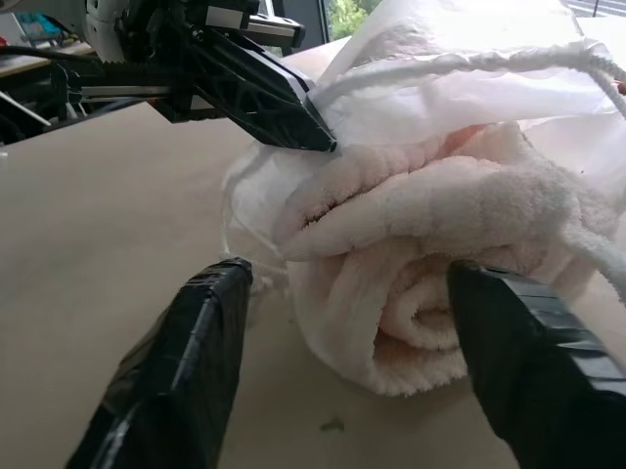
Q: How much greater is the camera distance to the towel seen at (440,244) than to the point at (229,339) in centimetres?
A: 2.6 cm
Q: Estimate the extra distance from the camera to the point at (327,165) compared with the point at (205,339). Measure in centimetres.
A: 5.9 cm
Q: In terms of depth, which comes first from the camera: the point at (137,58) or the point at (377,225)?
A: the point at (377,225)
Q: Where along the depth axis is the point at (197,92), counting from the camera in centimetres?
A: 16.2 cm
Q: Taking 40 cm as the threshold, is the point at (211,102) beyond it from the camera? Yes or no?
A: no
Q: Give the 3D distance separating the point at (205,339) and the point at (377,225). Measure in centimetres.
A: 5.5 cm
